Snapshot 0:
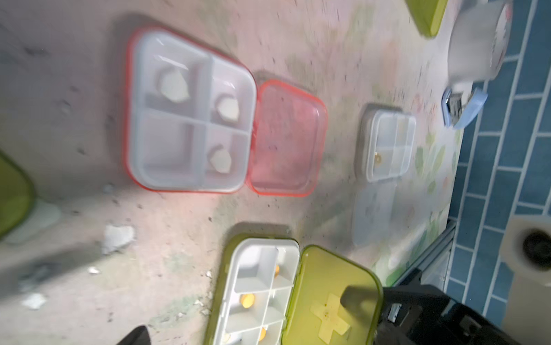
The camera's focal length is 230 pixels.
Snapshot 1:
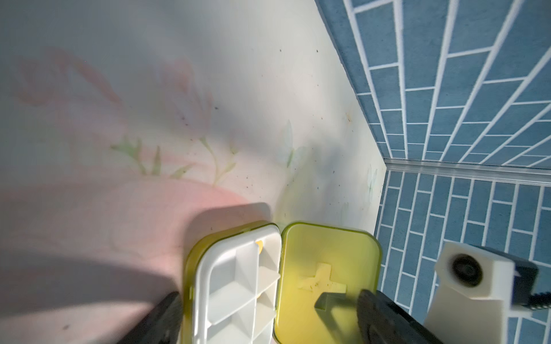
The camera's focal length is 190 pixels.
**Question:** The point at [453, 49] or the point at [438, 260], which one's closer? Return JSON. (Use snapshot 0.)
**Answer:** {"result": "point at [453, 49]"}

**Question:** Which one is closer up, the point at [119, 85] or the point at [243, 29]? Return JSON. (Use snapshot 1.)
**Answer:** {"result": "point at [119, 85]"}

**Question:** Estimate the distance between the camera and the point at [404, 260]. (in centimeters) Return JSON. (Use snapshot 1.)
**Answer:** {"result_cm": 61.9}

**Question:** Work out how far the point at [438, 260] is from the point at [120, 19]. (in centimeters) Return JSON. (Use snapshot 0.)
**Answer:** {"result_cm": 65.3}

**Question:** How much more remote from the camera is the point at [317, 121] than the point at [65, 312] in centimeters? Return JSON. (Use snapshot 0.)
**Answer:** {"result_cm": 9.9}

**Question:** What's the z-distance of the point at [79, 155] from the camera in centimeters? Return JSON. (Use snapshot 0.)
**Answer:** {"result_cm": 10.2}

